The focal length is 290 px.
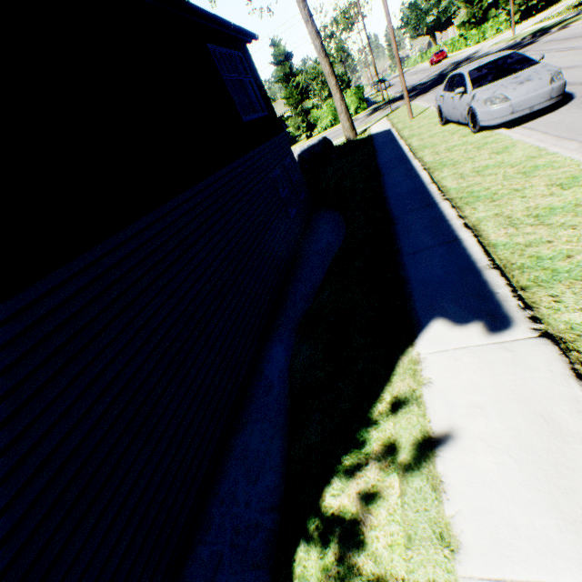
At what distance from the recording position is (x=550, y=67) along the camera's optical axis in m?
7.34

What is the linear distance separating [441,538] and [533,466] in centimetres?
81

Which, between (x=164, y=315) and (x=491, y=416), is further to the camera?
(x=164, y=315)

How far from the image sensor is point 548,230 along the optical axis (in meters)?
3.82

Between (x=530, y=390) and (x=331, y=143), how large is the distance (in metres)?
20.3

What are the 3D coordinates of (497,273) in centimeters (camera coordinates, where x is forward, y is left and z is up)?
(362, -257, 22)

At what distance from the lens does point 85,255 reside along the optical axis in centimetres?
352

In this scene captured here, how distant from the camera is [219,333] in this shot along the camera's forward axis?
5.34 metres

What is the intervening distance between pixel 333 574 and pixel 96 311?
3.53 metres

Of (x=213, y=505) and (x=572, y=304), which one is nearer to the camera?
(x=572, y=304)

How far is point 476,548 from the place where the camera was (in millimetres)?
1806

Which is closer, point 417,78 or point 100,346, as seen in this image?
point 100,346

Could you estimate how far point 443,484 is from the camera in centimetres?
214

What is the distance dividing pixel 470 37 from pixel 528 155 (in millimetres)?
52966

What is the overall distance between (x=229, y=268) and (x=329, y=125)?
114ft

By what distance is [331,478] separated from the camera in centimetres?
291

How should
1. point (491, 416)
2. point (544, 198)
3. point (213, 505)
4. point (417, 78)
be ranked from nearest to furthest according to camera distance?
point (491, 416)
point (213, 505)
point (544, 198)
point (417, 78)

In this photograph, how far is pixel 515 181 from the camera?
5242mm

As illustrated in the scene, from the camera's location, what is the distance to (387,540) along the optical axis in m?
2.18

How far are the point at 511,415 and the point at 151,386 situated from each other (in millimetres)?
3918

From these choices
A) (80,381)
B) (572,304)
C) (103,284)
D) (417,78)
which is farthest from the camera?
(417,78)

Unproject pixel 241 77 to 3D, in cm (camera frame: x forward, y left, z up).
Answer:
(980, 167, 718)

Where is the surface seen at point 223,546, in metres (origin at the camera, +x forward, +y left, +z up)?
(3.53, 0.82, -3.09)
